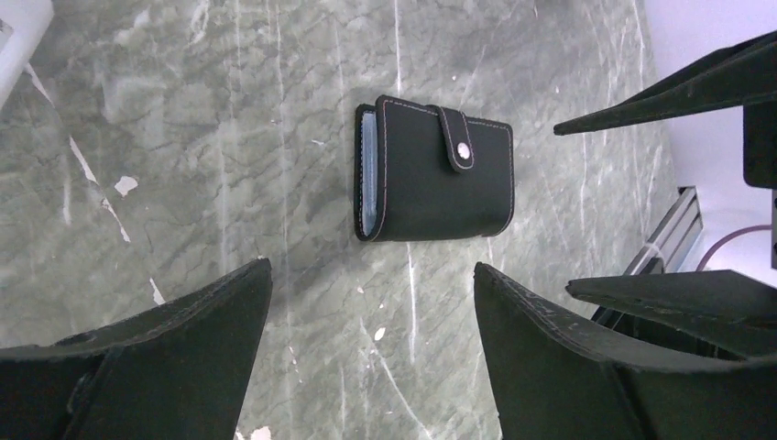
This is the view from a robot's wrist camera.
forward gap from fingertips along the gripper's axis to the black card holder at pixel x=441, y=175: 7.6 centimetres
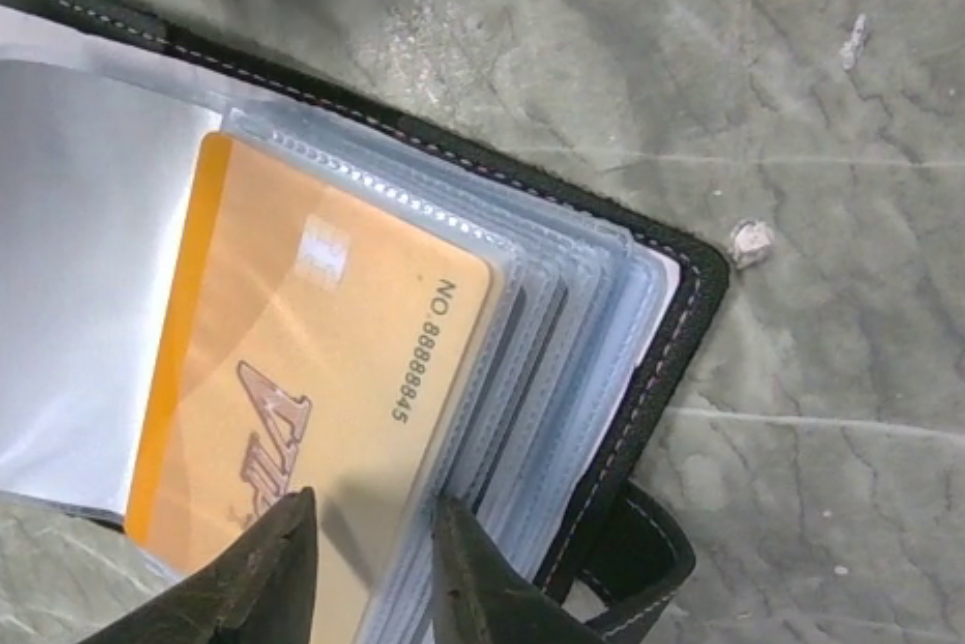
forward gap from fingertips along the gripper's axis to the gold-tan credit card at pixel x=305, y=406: 1.4 centimetres
